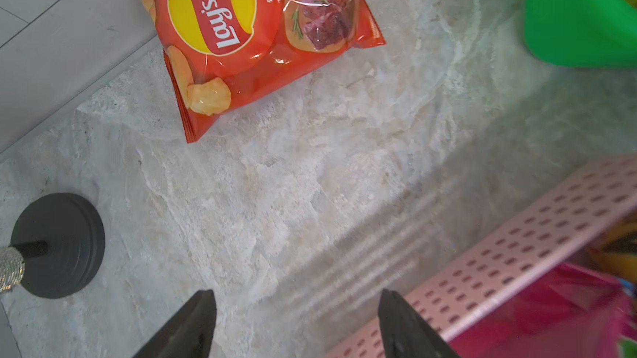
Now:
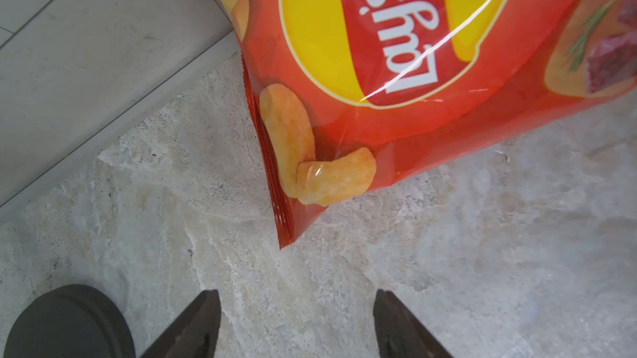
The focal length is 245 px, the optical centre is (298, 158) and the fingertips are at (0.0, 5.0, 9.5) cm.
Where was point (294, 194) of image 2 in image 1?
[188, 105]
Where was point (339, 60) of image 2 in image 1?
[196, 33]
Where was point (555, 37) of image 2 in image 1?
[283, 22]
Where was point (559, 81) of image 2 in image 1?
[298, 43]
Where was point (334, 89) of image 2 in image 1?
[196, 47]
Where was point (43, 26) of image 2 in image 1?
[46, 20]
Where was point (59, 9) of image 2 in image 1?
[56, 10]
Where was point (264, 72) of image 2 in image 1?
[166, 40]
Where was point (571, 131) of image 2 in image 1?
[338, 75]
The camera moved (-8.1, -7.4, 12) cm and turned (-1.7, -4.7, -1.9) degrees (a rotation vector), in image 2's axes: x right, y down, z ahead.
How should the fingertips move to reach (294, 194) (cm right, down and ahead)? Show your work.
In image 1: (188, 105)
Lens distortion: small, but non-square pixels can throw off triangulation
Depth by eye ≈ 11.6 cm
Right of the camera = (x - centre x) * depth / focal length = (294 - 298) * 11.6 / 245 = -0.2 cm
Down from the camera = (y - centre y) * depth / focal length = (194 - 158) * 11.6 / 245 = 1.7 cm
From the fingertips = (right, down, depth) - fingertips = (-0.2, 1.7, 11.6) - (0.0, 5.0, 9.5) = (-0.2, -3.3, 2.1) cm
Would closing now pinch that exact spot? no
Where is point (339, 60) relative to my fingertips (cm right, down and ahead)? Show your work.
In image 1: (196, 33)
Lens distortion: small
Without the rotation = (196, 33) rotated by (1.7, 4.7, 1.9) degrees = (222, 25)
Disparity in x = 222 - 339 = -117 px
Pixels from centre = 222 - 298 = -76 px
Depth = (focal length * move right - pixels from centre * move ahead) / disparity = (245 * (-8.1) - (-76) * 12) / (-117) = (-1984.5 - (-912)) / (-117) = -1072.5 / (-117) = 9.2 cm
Right of the camera ≈ 1.5 cm
Down from the camera ≈ -3.5 cm
From the fingertips = (right, down, depth) - fingertips = (1.5, -3.5, 9.2) - (0.0, 5.0, 9.5) = (1.5, -8.5, -0.3) cm
Would closing now pinch that exact spot? no
